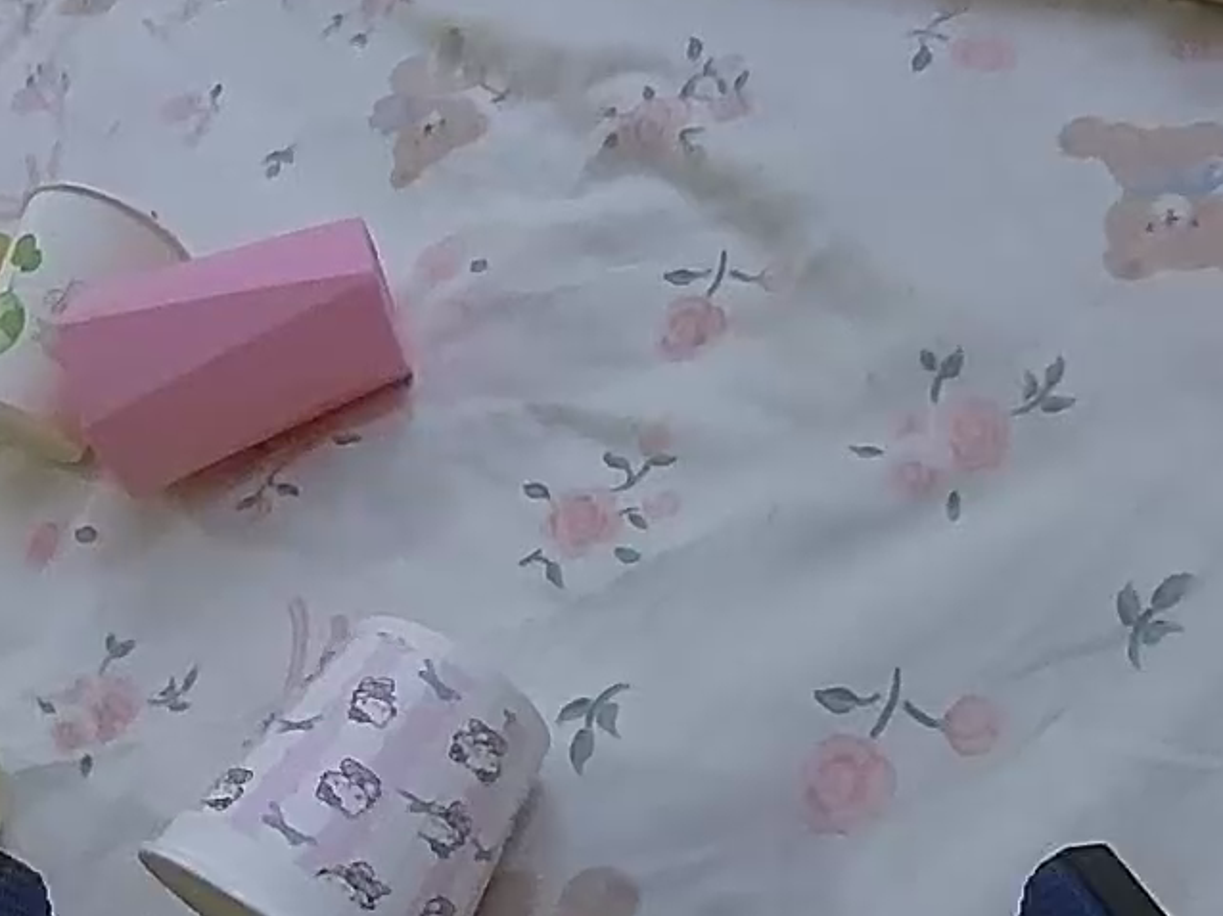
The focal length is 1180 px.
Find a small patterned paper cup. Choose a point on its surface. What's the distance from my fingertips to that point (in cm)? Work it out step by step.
Where the fingertips would meet: pixel (543, 850), depth ≈ 12.9 cm
Small patterned paper cup: pixel (342, 853), depth ≈ 21.2 cm
Forward = object depth - fingertip depth = 21.2 - 12.9 = 8.3 cm
Right of the fingertips ≈ -3.7 cm
Down from the fingertips ≈ 2.5 cm
Total distance = √(forward² + right² + down²) = √(8.3² + (-3.7)² + 2.5²) = 9.4 cm
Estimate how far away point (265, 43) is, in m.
0.512
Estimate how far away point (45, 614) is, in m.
0.360
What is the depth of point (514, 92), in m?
0.409
